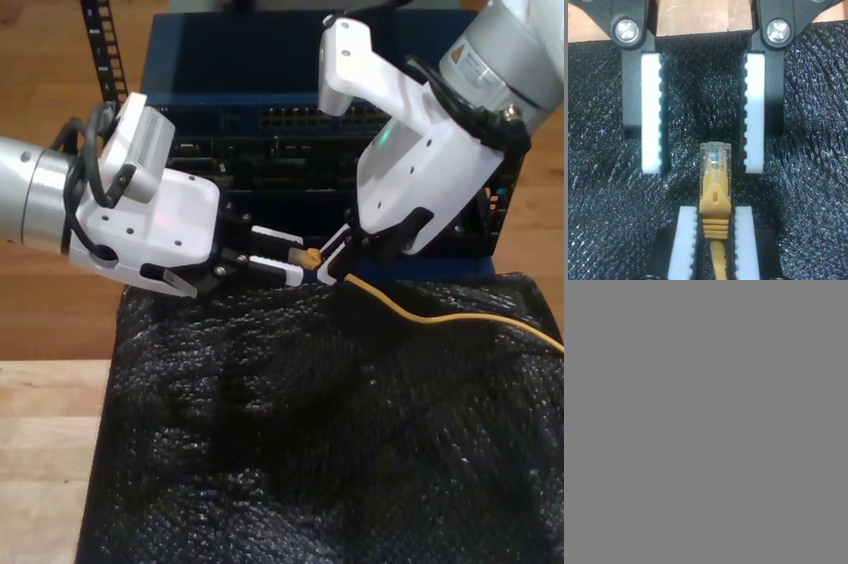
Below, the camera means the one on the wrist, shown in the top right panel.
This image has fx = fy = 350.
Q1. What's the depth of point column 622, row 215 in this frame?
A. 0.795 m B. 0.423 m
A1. B

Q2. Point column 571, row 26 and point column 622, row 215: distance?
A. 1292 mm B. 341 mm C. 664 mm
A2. B

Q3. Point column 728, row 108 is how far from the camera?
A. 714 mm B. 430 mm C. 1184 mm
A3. B

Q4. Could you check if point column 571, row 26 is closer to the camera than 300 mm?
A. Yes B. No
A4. B

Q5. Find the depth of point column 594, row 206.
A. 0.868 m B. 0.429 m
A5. B

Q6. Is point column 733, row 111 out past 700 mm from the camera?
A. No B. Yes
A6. A

